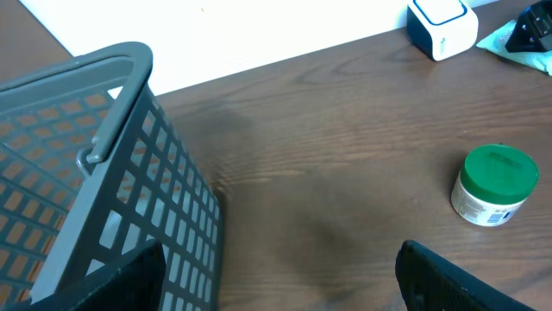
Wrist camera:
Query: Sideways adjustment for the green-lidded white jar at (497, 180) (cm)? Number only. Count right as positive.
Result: 23.3
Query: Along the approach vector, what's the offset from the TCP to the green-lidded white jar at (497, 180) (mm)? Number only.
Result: 183
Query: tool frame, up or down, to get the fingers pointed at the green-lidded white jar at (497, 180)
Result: down
